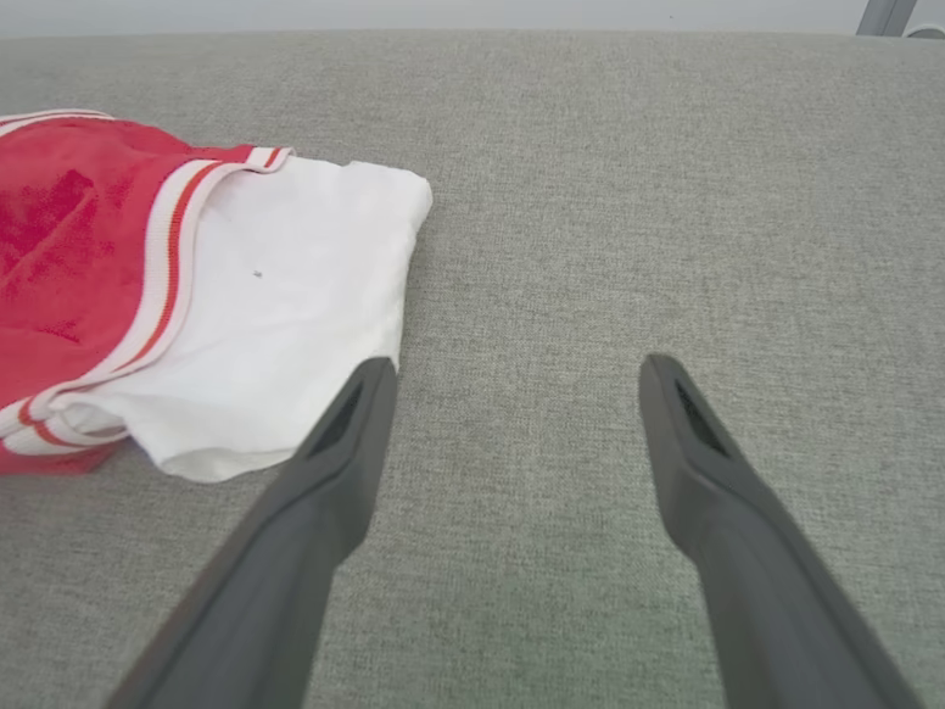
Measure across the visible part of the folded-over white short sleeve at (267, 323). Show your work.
True size ≈ 12.3 cm
Endpoints: (160, 468), (384, 167)
Size in the image = √((384 - 160)² + (468 - 167)²) = 375 px
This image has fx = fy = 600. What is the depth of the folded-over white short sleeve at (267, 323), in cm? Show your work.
Depth = focal length × true size / size in the image = 600 × 12.3 / 375 = 19.7 cm
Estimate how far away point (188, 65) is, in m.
0.344
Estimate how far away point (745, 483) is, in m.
0.082
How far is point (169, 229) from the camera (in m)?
0.194
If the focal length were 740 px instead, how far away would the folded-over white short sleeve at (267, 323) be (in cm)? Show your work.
Depth = focal length × true size / size in the image = 740 × 12.3 / 375 = 24.3 cm
